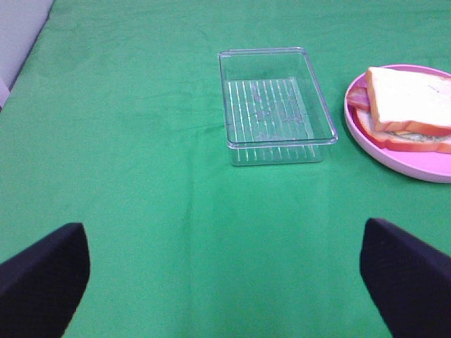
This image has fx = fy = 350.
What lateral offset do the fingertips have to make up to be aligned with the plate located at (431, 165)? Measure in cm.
26.6 centimeters right.
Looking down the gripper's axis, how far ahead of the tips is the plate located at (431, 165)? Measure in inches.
11.9 inches.
